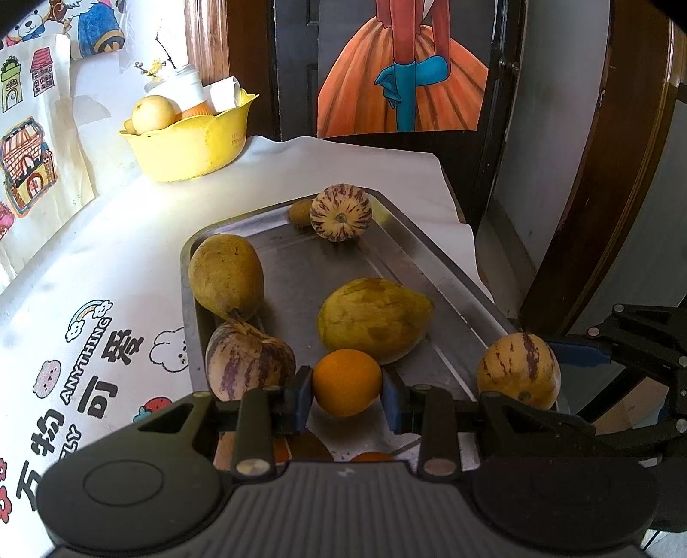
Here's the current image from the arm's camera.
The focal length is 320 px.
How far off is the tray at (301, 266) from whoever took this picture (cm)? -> about 26.0cm
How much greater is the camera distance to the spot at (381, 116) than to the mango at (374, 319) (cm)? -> about 60.9cm
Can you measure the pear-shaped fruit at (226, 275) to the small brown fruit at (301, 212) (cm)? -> about 12.3cm
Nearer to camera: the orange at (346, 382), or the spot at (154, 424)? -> the spot at (154, 424)
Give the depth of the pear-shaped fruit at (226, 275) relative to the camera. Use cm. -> about 19.1cm
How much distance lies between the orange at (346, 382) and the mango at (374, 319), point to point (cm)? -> about 4.1cm
